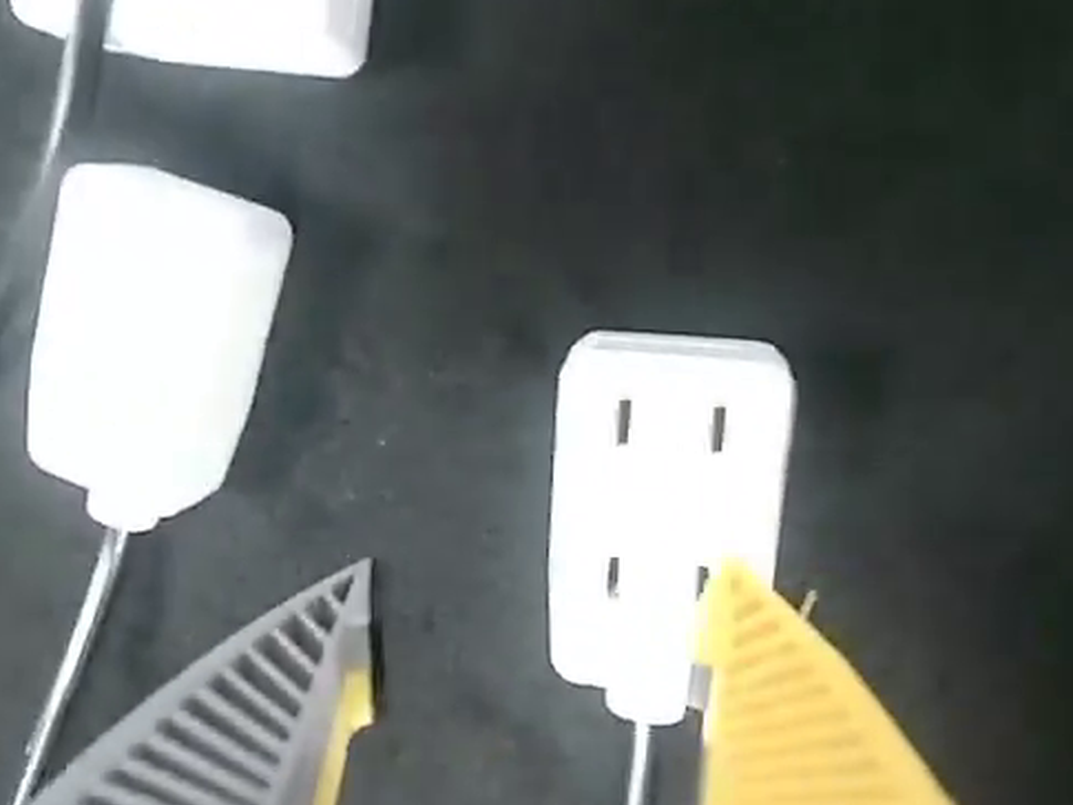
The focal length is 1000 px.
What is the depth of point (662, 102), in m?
0.144
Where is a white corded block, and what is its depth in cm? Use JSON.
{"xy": [162, 284], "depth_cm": 14.8}
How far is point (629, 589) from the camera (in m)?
0.137
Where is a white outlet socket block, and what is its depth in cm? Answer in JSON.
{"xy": [673, 427], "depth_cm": 13.0}
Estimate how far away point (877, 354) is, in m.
0.143
